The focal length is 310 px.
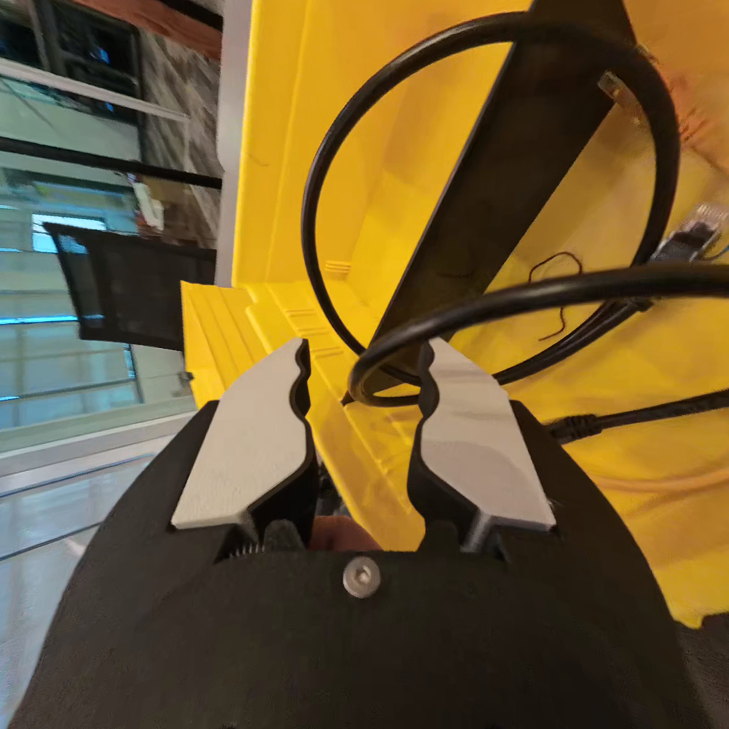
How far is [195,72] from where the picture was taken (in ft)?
8.931

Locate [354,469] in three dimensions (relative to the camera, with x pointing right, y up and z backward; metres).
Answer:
(-0.006, -0.058, -0.169)

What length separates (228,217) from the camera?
572 mm

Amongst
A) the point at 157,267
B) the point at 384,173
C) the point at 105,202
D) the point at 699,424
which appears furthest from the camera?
the point at 105,202

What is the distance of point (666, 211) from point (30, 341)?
676.1 cm

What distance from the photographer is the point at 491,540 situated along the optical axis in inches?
2.38

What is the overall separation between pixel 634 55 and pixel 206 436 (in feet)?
0.512

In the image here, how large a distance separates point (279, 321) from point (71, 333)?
6.574m

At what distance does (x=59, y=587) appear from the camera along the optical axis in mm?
3278

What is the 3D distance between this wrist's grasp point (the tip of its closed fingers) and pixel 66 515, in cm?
533.3

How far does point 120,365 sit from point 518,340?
620.1 centimetres

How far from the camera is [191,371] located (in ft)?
2.049

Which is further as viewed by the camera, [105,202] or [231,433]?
[105,202]

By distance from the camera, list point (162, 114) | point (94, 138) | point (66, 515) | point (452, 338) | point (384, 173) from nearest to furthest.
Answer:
1. point (452, 338)
2. point (384, 173)
3. point (162, 114)
4. point (66, 515)
5. point (94, 138)

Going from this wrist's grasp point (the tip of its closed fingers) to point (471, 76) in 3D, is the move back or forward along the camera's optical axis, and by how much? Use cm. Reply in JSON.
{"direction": "forward", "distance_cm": 3.0}

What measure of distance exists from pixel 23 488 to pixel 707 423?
5.634 m

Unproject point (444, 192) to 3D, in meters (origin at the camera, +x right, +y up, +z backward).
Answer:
(0.031, 0.066, -0.117)

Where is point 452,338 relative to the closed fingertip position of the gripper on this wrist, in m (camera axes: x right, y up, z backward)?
(0.060, 0.008, -0.068)

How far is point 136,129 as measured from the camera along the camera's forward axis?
4877 millimetres

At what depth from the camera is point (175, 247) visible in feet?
2.928

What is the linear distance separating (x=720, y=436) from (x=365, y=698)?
0.533 ft

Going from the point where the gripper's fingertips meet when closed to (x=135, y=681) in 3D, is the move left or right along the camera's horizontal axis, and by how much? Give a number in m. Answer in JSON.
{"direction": "left", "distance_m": 0.029}

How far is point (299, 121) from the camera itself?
0.193m

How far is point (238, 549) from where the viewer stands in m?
0.063

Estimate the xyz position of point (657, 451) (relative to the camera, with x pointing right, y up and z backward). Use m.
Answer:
(0.130, -0.039, -0.136)

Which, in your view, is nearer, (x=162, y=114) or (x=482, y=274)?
(x=482, y=274)

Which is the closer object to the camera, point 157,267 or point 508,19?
point 508,19
